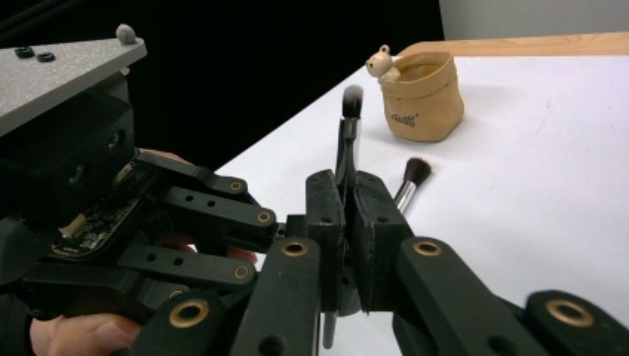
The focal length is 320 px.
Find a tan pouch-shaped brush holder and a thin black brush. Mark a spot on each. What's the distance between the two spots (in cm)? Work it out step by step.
Tan pouch-shaped brush holder: at (425, 106), depth ≈ 32.4 cm
Thin black brush: at (417, 171), depth ≈ 30.7 cm
Difference across the image ≈ 6.7 cm
Depth difference = 32.4 - 30.7 = 1.7 cm
Straight-line distance = √(difference across the image² + depth difference²) = √(6.7² + 1.7²) = 6.9 cm
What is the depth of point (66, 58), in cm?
10.6
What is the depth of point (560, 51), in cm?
41.6
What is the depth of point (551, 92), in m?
0.331
